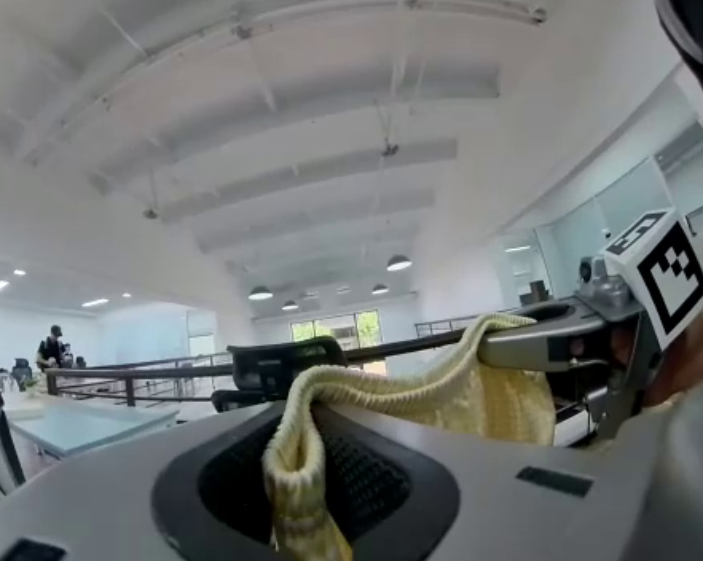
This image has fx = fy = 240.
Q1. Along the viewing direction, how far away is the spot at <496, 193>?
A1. around 3.592 metres

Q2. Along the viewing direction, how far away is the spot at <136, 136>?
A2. around 1.943 metres

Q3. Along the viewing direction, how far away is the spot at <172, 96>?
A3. around 1.742 metres

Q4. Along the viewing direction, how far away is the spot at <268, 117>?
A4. around 2.516 metres

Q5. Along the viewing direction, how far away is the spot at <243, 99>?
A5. around 2.185 metres

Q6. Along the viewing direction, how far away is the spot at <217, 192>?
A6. around 3.734 metres

